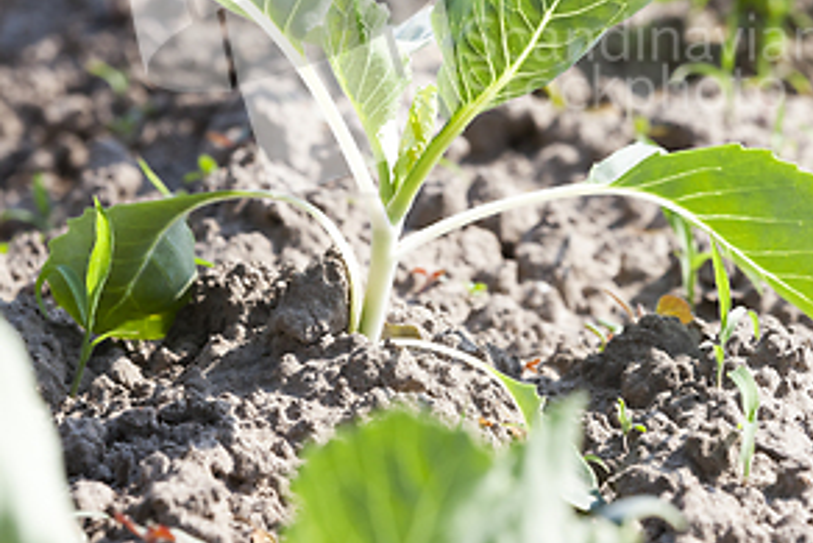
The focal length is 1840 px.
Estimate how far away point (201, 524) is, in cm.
47.8
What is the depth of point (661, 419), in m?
0.52
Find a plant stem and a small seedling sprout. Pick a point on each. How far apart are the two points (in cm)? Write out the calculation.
Plant stem: at (380, 274), depth ≈ 53.1 cm
Small seedling sprout: at (480, 73), depth ≈ 51.5 cm
Difference in the image plane ≈ 6.5 cm
Depth difference = 53.1 - 51.5 = 1.6 cm
Total distance = √(difference in the image plane² + depth difference²) = √(6.5² + 1.6²) = 6.7 cm
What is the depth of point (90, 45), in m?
0.77
